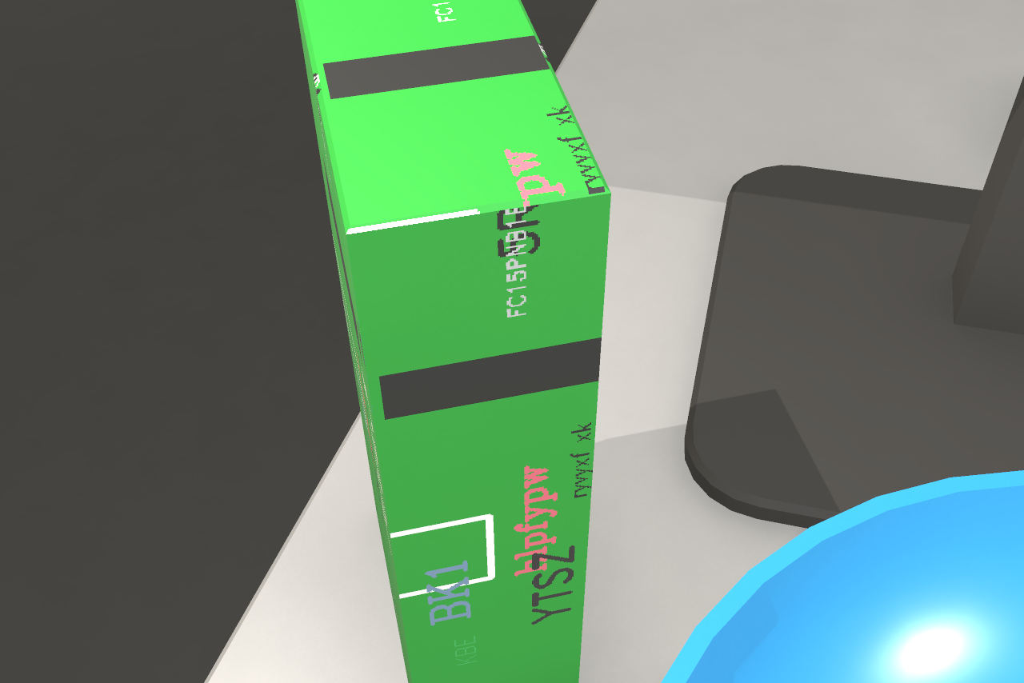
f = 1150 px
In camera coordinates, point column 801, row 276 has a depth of 41.1 centimeters.
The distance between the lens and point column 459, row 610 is 23.8 centimeters.
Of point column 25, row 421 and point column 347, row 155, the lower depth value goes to point column 347, row 155.
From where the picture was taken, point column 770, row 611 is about 18.0 centimeters away.
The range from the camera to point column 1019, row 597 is 19.3 centimeters.
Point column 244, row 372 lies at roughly 143.6 centimeters from the camera.
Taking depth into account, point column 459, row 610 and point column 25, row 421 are 128.1 centimeters apart.
